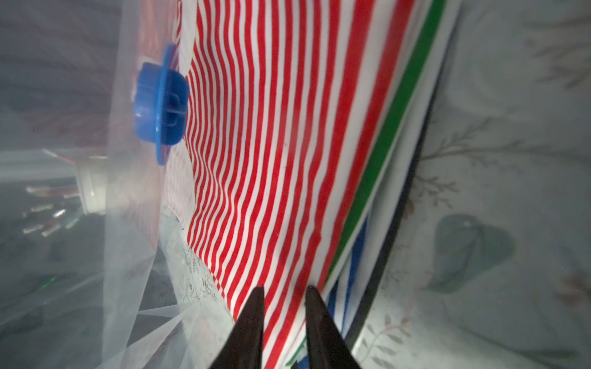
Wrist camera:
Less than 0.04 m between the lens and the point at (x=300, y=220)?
No

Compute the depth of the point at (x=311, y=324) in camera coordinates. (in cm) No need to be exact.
8

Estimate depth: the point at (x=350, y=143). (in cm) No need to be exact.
8

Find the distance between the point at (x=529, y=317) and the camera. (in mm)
62

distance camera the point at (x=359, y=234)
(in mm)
84

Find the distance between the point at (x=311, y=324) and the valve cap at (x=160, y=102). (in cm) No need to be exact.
10

